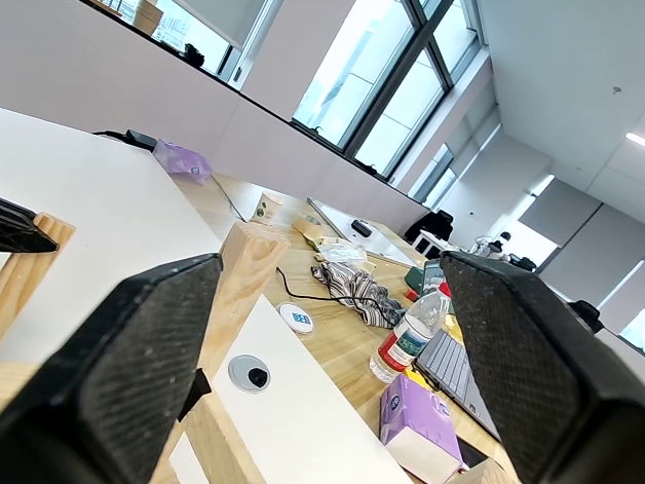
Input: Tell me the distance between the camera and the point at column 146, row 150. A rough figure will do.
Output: 89 centimetres
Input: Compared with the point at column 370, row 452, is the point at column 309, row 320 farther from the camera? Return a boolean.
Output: True
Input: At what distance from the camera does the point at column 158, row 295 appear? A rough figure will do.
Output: 6 centimetres
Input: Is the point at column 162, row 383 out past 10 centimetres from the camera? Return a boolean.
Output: False
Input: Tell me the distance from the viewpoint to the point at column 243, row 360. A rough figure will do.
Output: 43 centimetres
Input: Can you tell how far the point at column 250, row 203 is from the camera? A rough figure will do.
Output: 107 centimetres
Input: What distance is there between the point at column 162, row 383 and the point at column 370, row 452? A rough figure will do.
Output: 44 centimetres
